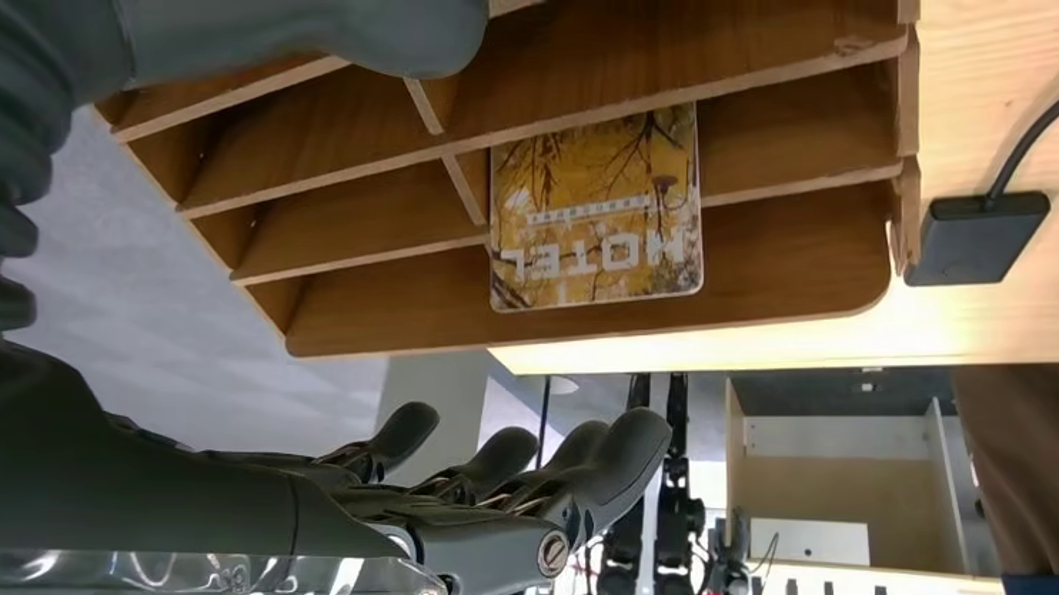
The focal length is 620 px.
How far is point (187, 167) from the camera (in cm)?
17.9
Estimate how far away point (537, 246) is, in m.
0.15
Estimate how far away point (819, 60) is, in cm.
11.0
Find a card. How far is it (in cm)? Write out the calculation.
Pixel: (597, 207)
Edges: (490, 218), (700, 197)
Apparent size = √((700 − 490)² + (218 − 197)²) = 211 px
True size ≈ 5.1 cm
Depth = focal length × true size / apparent size = 620 × 5.1 / 211 = 15.0 cm
